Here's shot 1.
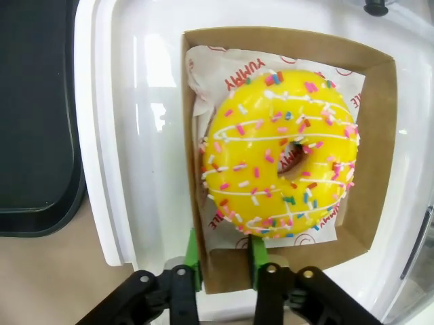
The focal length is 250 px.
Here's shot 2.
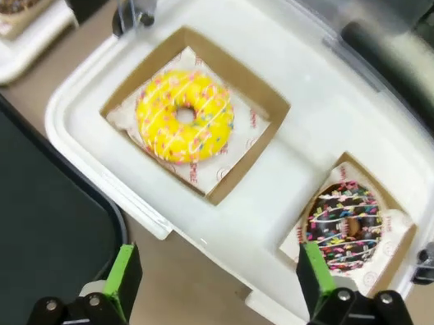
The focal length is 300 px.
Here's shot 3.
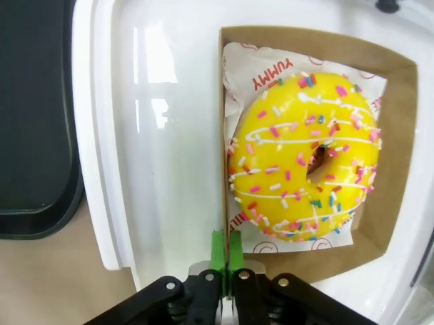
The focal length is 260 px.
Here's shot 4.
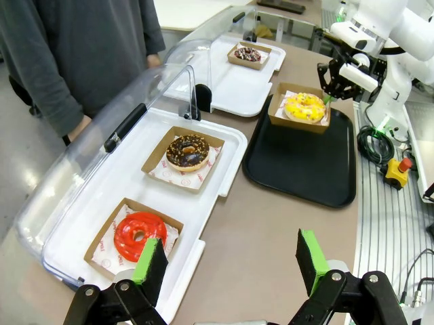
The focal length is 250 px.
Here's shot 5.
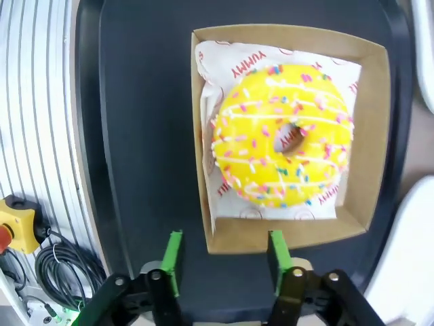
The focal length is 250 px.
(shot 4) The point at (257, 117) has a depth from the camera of 63.4 centimeters.
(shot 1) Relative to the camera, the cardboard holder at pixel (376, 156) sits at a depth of 14.3 centimeters.
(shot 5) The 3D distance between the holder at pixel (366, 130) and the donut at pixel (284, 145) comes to 6.9 centimeters.
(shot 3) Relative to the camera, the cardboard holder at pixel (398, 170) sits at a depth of 14.2 centimeters.
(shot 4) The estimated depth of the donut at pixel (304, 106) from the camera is 51.2 centimeters.
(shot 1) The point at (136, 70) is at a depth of 11.5 centimeters.
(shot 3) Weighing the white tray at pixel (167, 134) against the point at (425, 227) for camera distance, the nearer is the white tray at pixel (167, 134).
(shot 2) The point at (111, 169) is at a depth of 27.8 centimeters.
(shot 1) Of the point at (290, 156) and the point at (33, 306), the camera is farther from the point at (33, 306).
